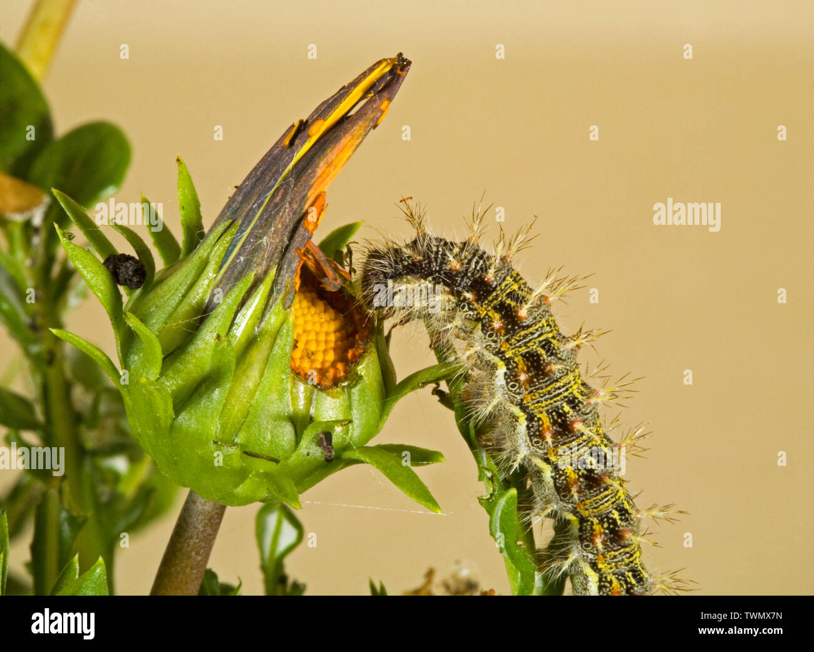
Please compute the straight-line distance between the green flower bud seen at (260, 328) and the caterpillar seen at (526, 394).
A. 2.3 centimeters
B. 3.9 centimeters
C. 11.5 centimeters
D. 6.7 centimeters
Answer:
A.
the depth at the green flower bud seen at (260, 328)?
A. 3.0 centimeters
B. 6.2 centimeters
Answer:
B.
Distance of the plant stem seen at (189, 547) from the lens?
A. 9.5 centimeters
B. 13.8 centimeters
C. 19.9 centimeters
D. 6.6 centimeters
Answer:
D.
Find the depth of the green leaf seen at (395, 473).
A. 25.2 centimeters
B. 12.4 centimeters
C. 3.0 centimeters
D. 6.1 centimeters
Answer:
D.
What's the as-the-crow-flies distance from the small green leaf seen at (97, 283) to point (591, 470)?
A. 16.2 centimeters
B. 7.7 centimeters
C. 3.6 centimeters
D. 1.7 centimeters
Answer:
C.
